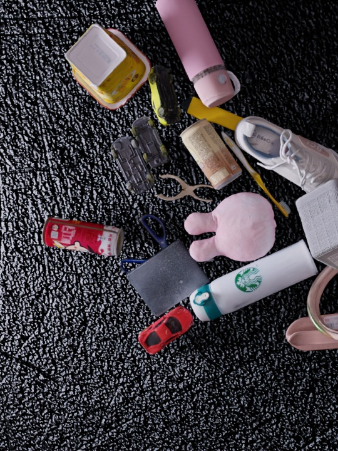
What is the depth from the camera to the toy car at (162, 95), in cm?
100.9
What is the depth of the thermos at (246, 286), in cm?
100.6
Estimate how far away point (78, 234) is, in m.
0.998
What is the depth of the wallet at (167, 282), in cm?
103.2
